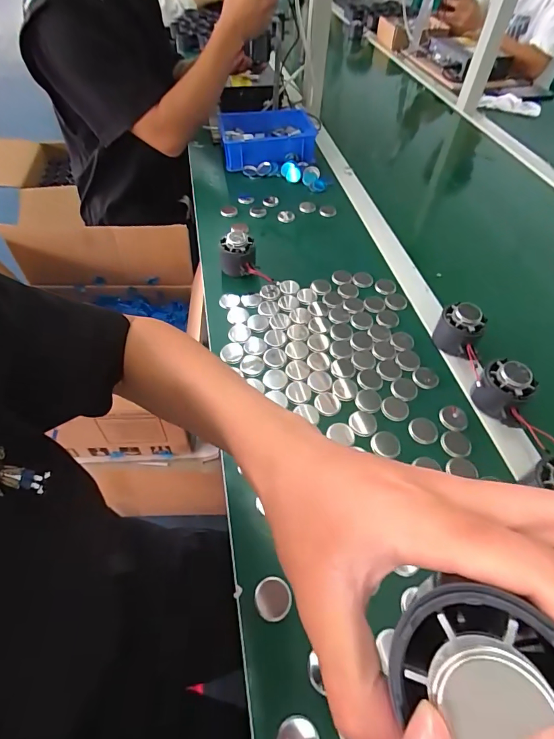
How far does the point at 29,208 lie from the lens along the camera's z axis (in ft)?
4.966

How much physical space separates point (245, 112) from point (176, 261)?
37.4 centimetres

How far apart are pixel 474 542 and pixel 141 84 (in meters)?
0.948

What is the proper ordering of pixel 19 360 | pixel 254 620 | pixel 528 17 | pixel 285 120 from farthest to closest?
pixel 528 17 > pixel 285 120 > pixel 254 620 > pixel 19 360

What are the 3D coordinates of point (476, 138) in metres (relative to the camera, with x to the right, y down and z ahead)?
(0.615, -0.714, 1.154)

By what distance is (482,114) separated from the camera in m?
0.992

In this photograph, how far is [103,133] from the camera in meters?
0.762

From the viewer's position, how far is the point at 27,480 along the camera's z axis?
10.42 inches

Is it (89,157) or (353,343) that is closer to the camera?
(353,343)

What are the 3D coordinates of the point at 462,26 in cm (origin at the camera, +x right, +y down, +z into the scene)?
(65.6, -121.2, 127.9)

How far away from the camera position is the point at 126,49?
2.549 feet

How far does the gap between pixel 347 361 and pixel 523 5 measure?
156.1 centimetres

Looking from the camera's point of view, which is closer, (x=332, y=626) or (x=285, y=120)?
(x=332, y=626)

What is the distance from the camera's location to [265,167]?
31.19 inches

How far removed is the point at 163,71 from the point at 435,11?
41.38 inches

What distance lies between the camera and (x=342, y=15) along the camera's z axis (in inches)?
65.60

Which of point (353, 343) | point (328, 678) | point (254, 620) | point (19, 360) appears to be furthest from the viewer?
point (353, 343)

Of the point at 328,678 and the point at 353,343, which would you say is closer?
the point at 328,678

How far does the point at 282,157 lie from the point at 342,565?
2.744 ft

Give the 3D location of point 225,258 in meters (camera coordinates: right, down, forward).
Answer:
(-0.078, -0.171, 0.582)

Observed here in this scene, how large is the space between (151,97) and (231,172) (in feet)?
0.674

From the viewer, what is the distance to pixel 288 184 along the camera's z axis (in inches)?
30.72

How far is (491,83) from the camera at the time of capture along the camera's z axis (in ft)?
3.756
